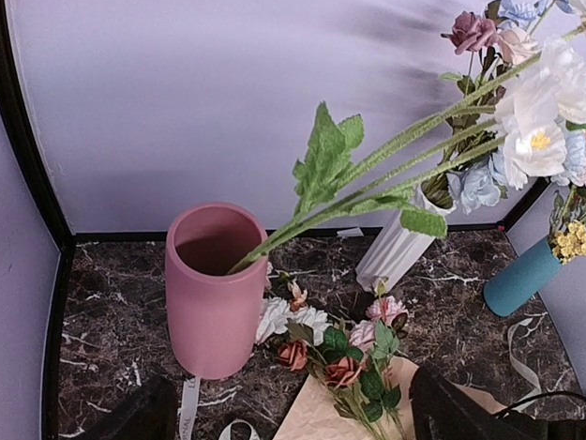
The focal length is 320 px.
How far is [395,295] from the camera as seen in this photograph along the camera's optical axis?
60.6cm

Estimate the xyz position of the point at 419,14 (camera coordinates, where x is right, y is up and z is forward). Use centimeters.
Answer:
(17.5, 28.2, 35.8)

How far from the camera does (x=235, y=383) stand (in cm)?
43.3

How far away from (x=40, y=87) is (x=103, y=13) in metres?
0.143

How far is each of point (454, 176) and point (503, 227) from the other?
0.656m

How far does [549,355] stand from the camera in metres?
0.576

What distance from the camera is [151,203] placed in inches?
20.92

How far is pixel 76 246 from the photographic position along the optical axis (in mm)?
505

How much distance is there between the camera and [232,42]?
35.6 cm

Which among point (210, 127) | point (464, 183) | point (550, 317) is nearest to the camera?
point (464, 183)

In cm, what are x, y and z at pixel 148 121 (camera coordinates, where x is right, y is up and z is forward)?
(-20.5, 14.1, 41.3)

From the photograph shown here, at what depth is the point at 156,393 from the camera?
0.079 metres

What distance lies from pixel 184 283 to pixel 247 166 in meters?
0.305

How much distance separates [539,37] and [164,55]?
0.624 meters

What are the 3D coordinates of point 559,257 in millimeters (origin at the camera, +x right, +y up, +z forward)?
(515, -71, 471)

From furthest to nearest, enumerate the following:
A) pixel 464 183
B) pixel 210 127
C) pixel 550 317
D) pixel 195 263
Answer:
pixel 550 317
pixel 210 127
pixel 464 183
pixel 195 263

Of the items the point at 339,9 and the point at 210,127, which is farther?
the point at 210,127

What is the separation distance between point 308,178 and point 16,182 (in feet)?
1.517

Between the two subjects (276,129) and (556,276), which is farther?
(556,276)

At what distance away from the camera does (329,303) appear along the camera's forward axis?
22.19 inches

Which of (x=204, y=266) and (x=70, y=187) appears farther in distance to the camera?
(x=70, y=187)

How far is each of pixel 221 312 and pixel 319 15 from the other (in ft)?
1.181

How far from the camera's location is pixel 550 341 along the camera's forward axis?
60.3cm
